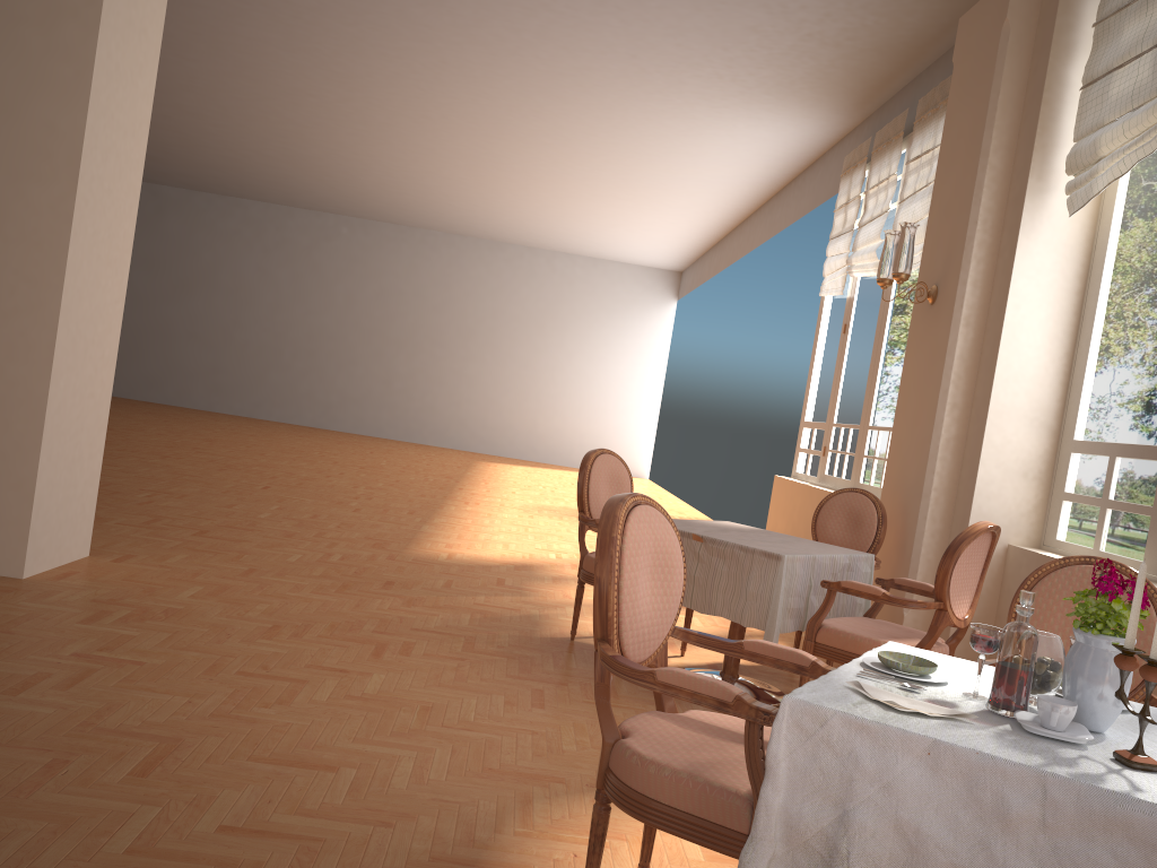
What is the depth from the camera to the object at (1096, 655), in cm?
178.1
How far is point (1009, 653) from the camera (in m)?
1.764
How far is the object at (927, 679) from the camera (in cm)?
202.2
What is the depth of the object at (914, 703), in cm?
173.5
